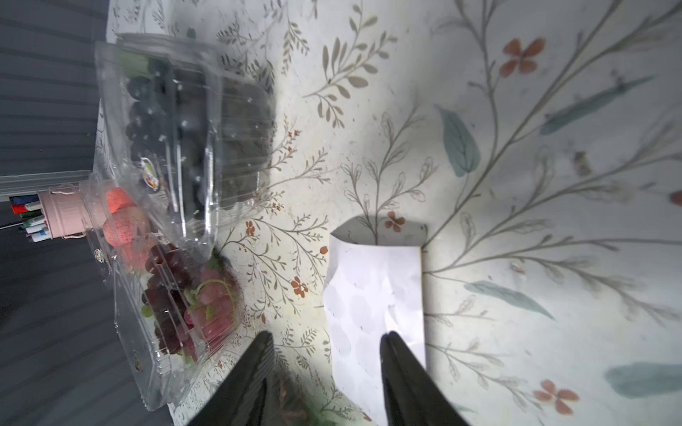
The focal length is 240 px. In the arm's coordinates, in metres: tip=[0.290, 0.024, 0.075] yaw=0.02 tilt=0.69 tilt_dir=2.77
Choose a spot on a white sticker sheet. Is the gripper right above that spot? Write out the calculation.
White sticker sheet: at (372, 294)
Where the gripper would land: (391, 285)
Offset right in the picture ≈ -0.011 m
Offset up in the picture ≈ -0.010 m
Picture right, in the arm's axes = (cos(yaw), sin(yaw)) = (cos(0.02), sin(0.02)) = (1.000, 0.020)
Picture up, in the arm's axes = (-sin(yaw), cos(yaw)) = (-0.020, 1.000)
Move = offset right · picture right + offset up · picture up = -0.011 · (1.000, 0.020) + (-0.010) · (-0.020, 1.000) = (-0.011, -0.010) m
Target = tip + move = (0.290, 0.024) + (-0.011, -0.010) = (0.279, 0.014) m
Length of the move = √((-0.011)² + (-0.010)²) = 0.015 m
Lined up (within 0.02 m)? 0.015 < 0.02, so yes
